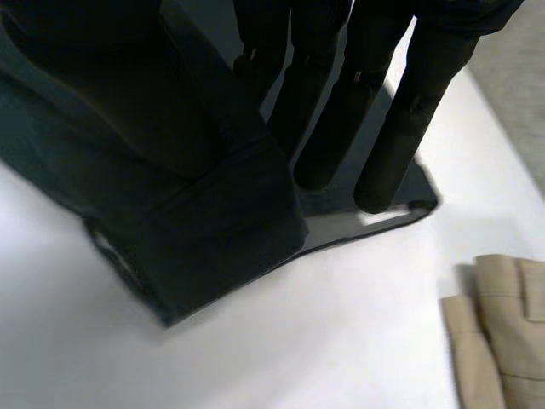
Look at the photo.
depth of the point at [440, 181]
No need to be exact. about 0.41 m
Can you tell how far the point at [507, 216] is from the camera? No need to be exact. about 0.46 m
does the point at [504, 158] exceed 0.3 m in distance from the camera yes
The point at [511, 52] is how far from the camera? No need to be exact. about 0.58 m
Tell me if the point at [119, 395] is nearer to the camera than 0.08 m. no
The point at [336, 265] vs the point at [34, 307], which is nearer the lens? the point at [34, 307]
Estimate the true distance between the point at [440, 181] and the point at [511, 52]. No need to be exact. about 0.36 m
